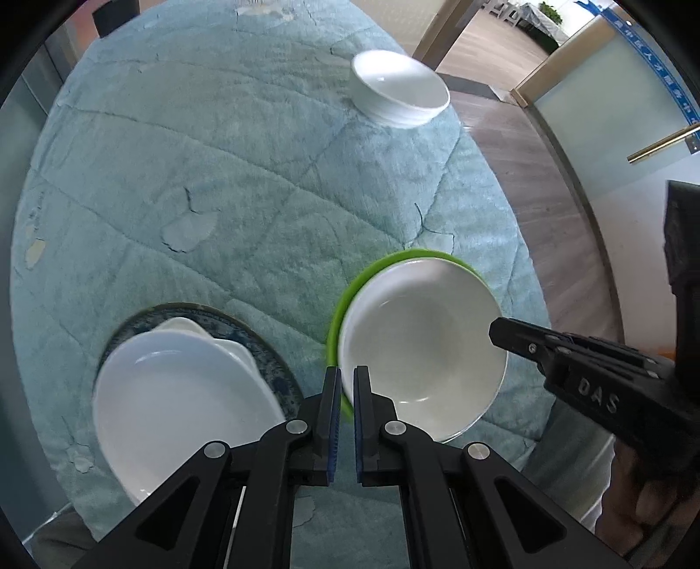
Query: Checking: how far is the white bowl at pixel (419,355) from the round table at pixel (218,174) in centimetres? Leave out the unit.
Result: 20.7
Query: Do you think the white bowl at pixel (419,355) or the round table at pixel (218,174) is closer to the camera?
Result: white bowl
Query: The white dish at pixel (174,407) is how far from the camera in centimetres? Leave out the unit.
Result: 15.3
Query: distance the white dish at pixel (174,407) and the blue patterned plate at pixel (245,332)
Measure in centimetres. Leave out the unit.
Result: 8.2
